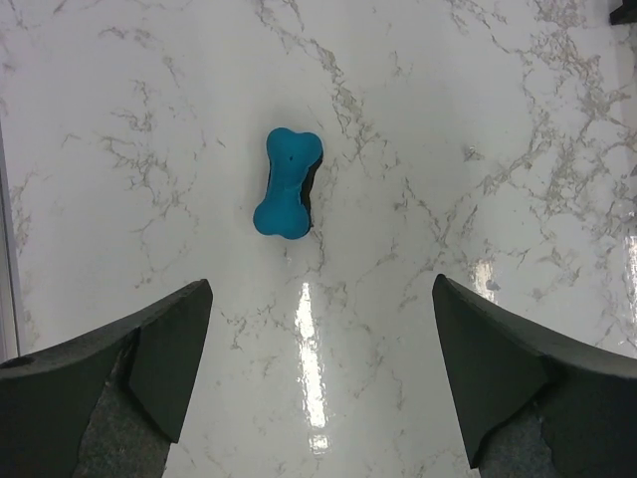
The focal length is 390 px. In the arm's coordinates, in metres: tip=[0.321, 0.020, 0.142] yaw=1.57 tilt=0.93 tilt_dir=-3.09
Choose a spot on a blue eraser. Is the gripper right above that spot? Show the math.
Blue eraser: pixel (295, 153)
Going straight down, the gripper lands at: (336, 275)
Error right in the picture ≈ -0.025 m
Error up in the picture ≈ 0.082 m
Picture right, in the arm's axes = (cos(yaw), sin(yaw)) = (cos(1.57), sin(1.57)) = (0.001, 1.000)
Picture up, in the arm's axes = (-sin(yaw), cos(yaw)) = (-1.000, 0.001)
Move = error right * picture right + error up * picture up = -0.025 * (0.001, 1.000) + 0.082 * (-1.000, 0.001) = (-0.082, -0.025) m
Goal = tip + move = (0.321, 0.020) + (-0.082, -0.025) = (0.239, -0.005) m
Length of the move = sqrt((-0.082)^2 + (-0.025)^2) = 0.086 m
Lined up (within 0.02 m)? 0.086 >= 0.02, so no
